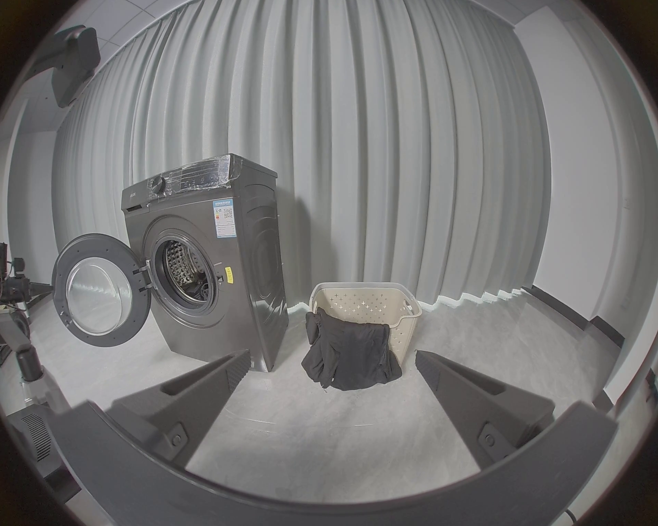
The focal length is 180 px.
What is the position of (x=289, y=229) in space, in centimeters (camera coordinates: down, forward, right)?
(-19.9, 103.9, -23.2)

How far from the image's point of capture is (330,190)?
3.285 feet

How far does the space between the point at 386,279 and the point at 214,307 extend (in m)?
0.955

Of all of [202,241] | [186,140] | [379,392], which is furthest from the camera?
[186,140]

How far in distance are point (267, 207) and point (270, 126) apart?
0.516 meters

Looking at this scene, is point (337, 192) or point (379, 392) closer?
point (379, 392)

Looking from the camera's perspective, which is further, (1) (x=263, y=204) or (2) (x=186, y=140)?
(2) (x=186, y=140)

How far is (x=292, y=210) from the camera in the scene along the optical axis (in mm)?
1021

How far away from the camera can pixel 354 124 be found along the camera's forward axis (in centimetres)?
80.6

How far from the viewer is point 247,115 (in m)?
0.786

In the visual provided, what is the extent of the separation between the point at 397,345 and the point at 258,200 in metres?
0.723

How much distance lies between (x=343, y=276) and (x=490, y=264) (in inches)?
44.17

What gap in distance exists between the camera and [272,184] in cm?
74.8

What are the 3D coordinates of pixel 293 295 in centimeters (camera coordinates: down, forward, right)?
(21.9, 117.2, -23.3)

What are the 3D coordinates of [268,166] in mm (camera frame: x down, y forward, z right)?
(-535, 889, -335)

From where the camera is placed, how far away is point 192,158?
860 mm

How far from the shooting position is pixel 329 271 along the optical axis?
1.153 m

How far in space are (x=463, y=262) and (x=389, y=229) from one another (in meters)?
0.629

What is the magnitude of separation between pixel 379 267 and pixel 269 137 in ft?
3.262

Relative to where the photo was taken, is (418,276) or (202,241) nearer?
(202,241)

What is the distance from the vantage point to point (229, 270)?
52.0 centimetres

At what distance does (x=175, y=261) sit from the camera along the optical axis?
2.511ft

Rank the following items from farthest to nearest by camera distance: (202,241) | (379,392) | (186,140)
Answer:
1. (186,140)
2. (379,392)
3. (202,241)
